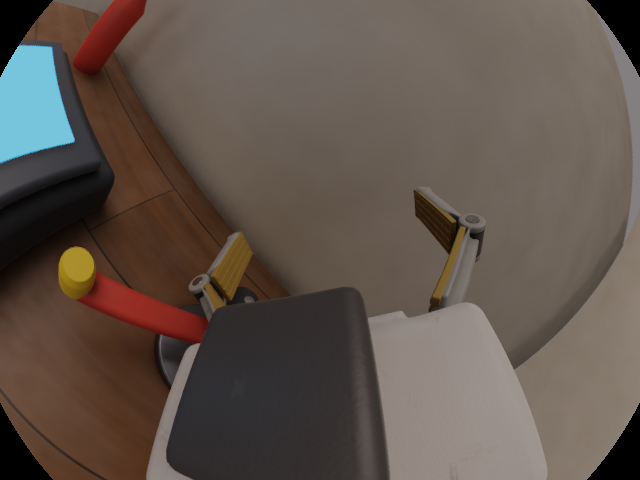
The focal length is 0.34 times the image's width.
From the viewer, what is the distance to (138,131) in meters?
0.20

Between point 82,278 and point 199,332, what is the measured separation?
7.3 cm

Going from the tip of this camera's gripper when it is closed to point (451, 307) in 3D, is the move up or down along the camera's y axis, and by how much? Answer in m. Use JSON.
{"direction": "down", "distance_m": 0.032}

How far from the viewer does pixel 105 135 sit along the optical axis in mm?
139

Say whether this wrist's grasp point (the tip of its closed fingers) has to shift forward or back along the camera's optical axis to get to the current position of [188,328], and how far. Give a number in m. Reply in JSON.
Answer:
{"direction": "back", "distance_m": 0.073}

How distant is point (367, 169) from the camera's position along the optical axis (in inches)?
11.06

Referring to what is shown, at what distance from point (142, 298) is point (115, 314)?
0.02 m

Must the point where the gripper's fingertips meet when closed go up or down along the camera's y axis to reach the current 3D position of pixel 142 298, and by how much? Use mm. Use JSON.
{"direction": "down", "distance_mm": 44}

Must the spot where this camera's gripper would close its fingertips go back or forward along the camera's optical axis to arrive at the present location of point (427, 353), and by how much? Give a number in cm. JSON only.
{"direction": "back", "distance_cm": 13.3}

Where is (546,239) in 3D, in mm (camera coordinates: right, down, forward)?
(556, -1, 321)

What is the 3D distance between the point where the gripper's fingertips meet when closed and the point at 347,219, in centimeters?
14.4

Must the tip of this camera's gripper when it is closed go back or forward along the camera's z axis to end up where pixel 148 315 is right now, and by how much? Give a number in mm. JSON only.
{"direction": "back", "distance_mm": 91}

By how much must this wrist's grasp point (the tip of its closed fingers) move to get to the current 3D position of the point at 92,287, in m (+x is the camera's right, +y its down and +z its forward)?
(-0.110, 0.036, -0.114)

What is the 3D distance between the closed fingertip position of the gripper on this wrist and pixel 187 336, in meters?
0.13

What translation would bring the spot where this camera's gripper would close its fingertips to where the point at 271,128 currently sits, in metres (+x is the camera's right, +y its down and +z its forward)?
(-0.071, -0.135, 0.086)

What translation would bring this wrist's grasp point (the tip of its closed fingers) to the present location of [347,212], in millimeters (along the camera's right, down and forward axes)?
(33, -25, 135)

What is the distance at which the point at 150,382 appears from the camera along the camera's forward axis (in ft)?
0.32

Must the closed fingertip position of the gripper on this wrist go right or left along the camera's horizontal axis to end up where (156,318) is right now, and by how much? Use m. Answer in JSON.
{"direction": "left", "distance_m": 0.091}

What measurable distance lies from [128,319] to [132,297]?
0.01 m

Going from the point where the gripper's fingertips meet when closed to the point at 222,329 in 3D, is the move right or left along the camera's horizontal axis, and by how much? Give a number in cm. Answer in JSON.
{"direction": "left", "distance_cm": 2.4}
